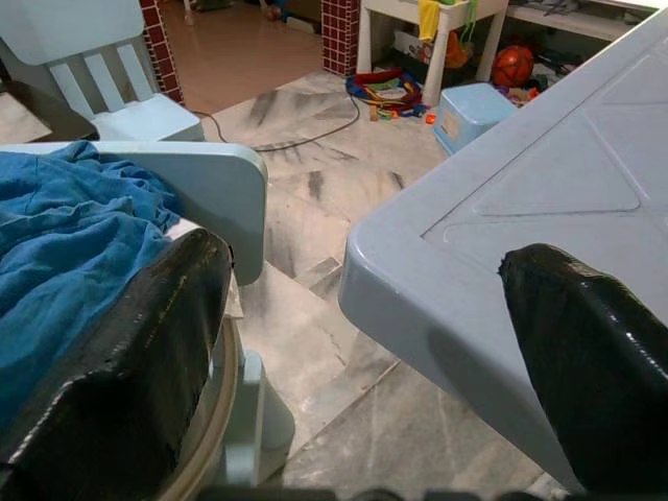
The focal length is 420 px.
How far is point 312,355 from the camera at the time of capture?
39.82 inches

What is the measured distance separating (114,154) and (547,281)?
1.519 ft

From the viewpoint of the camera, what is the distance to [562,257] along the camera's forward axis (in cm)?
8.8

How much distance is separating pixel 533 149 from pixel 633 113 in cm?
10.0

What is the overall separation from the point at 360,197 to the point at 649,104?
111.1cm

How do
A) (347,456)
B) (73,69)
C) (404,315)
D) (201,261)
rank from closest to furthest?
(201,261), (404,315), (347,456), (73,69)

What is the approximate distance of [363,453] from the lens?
2.835 ft

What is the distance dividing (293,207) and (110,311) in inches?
51.43

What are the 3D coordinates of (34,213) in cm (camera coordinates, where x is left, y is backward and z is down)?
(22.6, -32.2, -2.6)

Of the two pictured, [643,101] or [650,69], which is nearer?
[643,101]

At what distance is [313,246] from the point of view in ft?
4.08

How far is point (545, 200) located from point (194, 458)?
359mm

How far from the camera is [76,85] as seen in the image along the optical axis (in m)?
1.18

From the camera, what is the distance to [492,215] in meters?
0.20

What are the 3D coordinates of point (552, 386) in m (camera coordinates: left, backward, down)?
(-0.043, -0.082, 0.027)

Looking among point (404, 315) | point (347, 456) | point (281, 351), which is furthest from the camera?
point (281, 351)

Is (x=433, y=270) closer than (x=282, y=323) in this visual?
Yes

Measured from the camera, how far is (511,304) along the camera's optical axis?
10.0 cm

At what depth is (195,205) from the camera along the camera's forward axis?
0.48 m

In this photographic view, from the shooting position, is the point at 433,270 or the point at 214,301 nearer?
the point at 214,301

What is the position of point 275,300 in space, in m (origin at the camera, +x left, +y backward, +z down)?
(0.153, -1.119, 0.137)

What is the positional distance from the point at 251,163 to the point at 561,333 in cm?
40.6

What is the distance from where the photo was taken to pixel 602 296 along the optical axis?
0.231ft
